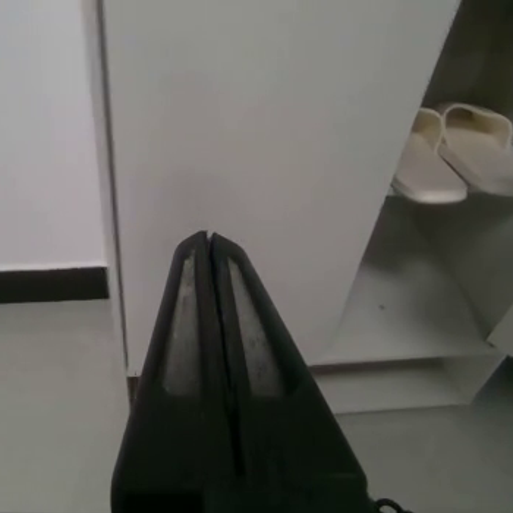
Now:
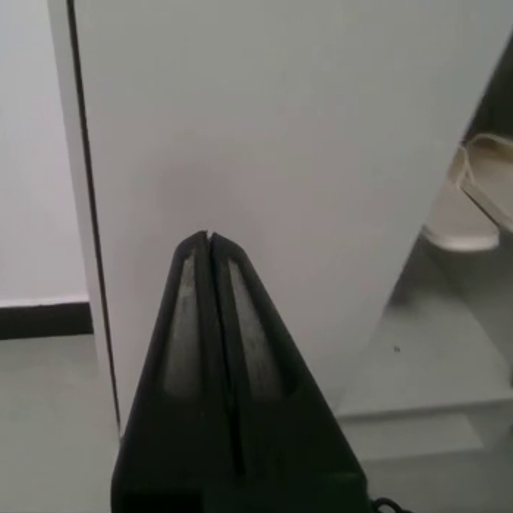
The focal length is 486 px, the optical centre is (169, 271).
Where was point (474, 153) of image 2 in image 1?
[451, 122]
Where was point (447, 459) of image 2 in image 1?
[429, 411]
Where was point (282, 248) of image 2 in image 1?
[274, 190]
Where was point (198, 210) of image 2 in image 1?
[203, 152]
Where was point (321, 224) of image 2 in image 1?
[307, 169]
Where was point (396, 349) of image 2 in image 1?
[382, 306]
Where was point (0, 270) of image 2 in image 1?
[20, 234]
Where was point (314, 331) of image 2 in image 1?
[303, 272]
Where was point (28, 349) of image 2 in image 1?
[43, 311]
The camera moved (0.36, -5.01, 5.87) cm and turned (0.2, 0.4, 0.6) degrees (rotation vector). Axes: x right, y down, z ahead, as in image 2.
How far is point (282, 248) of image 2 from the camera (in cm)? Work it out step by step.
Match in image 1: (274, 190)
Lens distortion: small
With the camera's turn undone = (274, 190) rotated by (-0.2, -0.4, -0.6) degrees = (270, 191)
Shift in y = 191 - 248 = -57 px
Pixels from centre = 191 - 271 = -80 px
Depth = (focal length × move down - pixels from centre × move ahead) / shift = (486 × (-5.01) - (-80) × 5.87) / (-57) = (-2434.86 - (-469.6)) / (-57) = -1965.26 / (-57) = 34.5 cm
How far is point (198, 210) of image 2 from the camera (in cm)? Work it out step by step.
Match in image 1: (203, 152)
Lens distortion: small
With the camera's turn undone = (203, 152) rotated by (-0.2, -0.4, -0.6) degrees = (198, 154)
Shift in y = 154 - 210 = -56 px
Pixels from centre = 154 - 271 = -117 px
Depth = (focal length × move down - pixels from centre × move ahead) / shift = (486 × (-5.01) - (-117) × 5.87) / (-56) = (-2434.86 - (-686.79)) / (-56) = -1748.07 / (-56) = 31.2 cm
